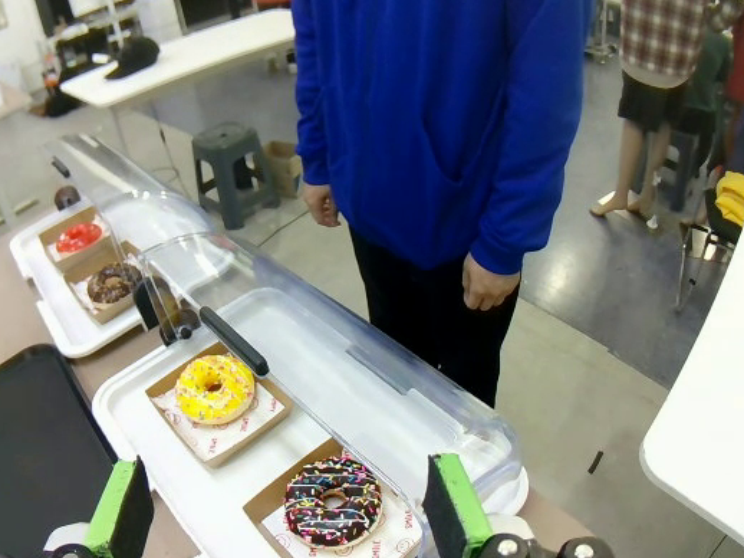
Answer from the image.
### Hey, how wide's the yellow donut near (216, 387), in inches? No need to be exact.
4 inches.

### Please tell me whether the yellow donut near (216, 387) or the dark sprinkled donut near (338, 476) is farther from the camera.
The yellow donut.

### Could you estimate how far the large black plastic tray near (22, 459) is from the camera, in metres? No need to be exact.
0.58 metres.

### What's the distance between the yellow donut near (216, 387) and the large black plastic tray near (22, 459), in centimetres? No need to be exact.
28 centimetres.

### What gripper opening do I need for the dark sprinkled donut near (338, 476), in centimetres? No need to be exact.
9 centimetres.

